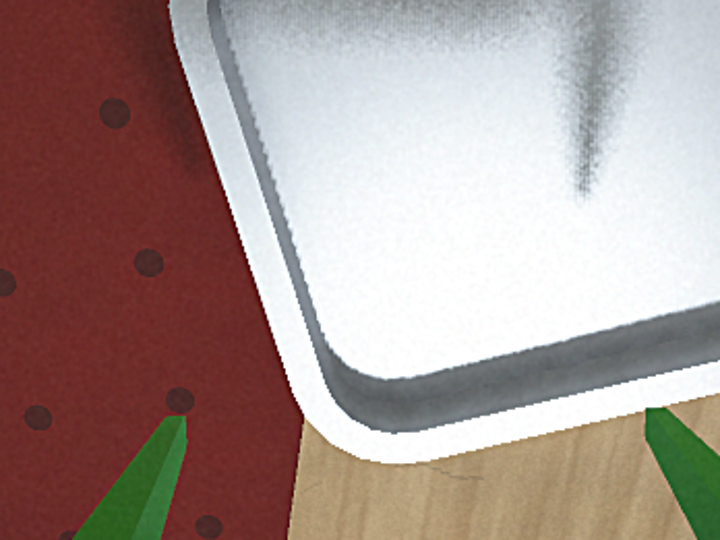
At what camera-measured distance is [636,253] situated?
21.5cm

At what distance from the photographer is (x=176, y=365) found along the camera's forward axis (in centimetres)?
23.5

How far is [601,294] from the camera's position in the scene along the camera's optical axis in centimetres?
21.9

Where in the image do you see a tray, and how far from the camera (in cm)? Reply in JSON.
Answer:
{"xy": [630, 87], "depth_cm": 20.2}

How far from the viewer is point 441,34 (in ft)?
0.655

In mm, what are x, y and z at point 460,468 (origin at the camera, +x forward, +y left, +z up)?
(240, -25, -49)

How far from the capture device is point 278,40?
0.662ft

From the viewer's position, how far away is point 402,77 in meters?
0.203

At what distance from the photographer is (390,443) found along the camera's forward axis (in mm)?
218

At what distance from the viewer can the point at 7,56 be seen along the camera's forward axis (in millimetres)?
210
